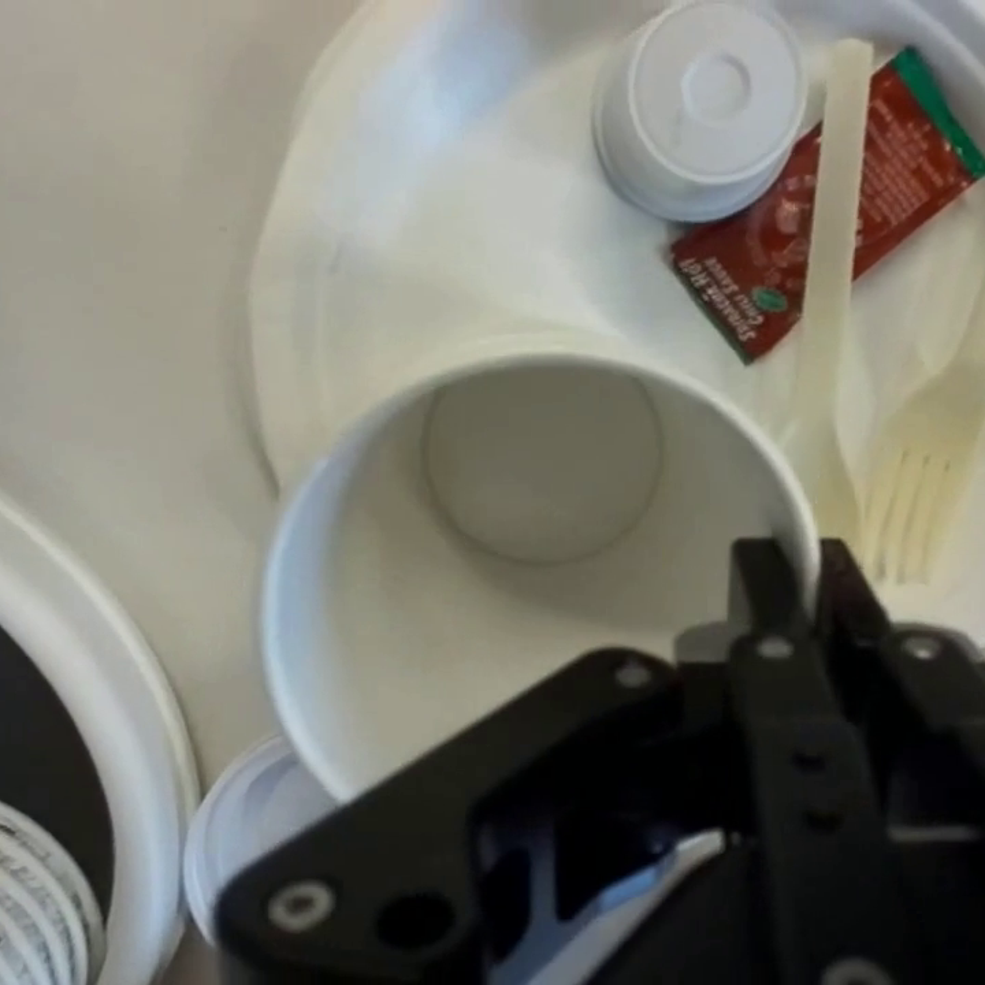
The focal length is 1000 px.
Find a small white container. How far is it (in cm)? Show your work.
Location: (697, 114)
Edge pixels: (597, 91), (799, 128)
Apparent span = sqrt((799 - 597)**2 + (128 - 91)**2) = 205 px
Physical span ~ 4.9 cm
Distance from the camera = focal length * physical span / apparent span = 1000 * 4.9 / 205 = 23.9 cm
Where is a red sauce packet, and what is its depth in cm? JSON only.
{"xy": [739, 257], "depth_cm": 25.4}
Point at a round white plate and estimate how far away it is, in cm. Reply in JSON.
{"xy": [453, 230], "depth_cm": 25.0}
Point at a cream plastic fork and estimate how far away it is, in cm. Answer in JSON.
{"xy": [928, 439], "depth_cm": 26.7}
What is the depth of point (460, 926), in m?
0.086
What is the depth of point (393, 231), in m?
0.246
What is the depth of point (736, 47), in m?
0.230
